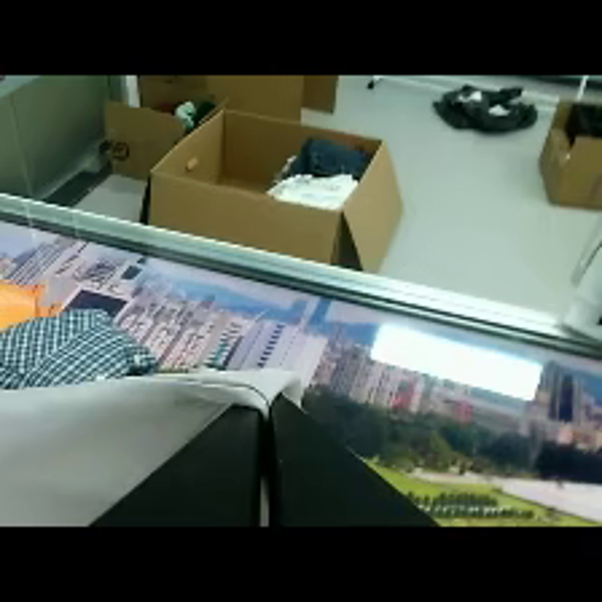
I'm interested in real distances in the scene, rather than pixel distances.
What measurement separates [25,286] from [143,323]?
0.838 ft

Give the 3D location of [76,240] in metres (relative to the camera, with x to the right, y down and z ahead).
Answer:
(-0.367, -0.186, 1.224)

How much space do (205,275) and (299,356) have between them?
27.1 cm

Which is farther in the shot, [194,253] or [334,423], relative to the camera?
[194,253]

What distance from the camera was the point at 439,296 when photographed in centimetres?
103.6

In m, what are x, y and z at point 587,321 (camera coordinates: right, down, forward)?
(0.496, -0.020, 0.942)

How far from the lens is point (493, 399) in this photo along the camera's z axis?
879 mm

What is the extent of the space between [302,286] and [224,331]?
0.594 ft

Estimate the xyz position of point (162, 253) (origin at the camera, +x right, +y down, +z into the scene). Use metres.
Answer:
(-0.189, -0.154, 1.178)

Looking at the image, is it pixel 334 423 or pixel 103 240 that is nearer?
pixel 334 423

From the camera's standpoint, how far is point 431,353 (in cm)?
95.7

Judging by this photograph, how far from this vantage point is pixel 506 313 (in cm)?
100.3

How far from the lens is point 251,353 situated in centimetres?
94.6

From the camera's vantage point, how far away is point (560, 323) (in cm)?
98.4

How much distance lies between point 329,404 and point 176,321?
0.980 ft

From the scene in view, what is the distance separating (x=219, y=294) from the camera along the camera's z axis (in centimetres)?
106.7

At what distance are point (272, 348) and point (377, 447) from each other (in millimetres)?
236

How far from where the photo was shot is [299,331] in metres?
0.99

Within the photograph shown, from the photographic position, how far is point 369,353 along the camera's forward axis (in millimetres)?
953

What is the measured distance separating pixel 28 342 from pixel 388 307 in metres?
0.58
